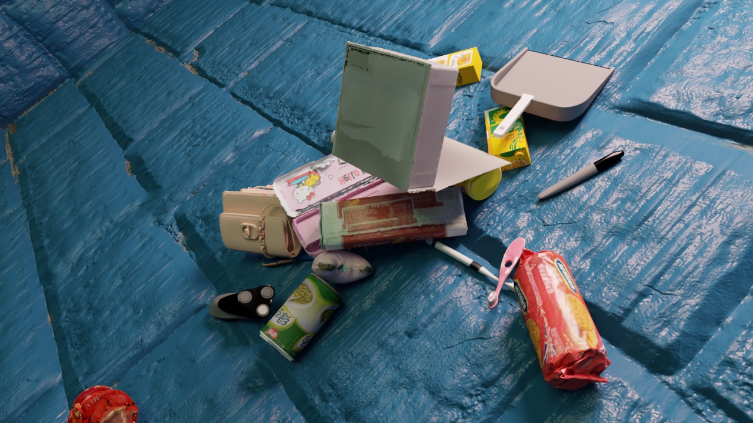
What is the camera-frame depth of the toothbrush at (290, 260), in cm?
95.3
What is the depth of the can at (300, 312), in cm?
82.2
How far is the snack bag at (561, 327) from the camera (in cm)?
64.1
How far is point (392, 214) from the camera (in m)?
0.812
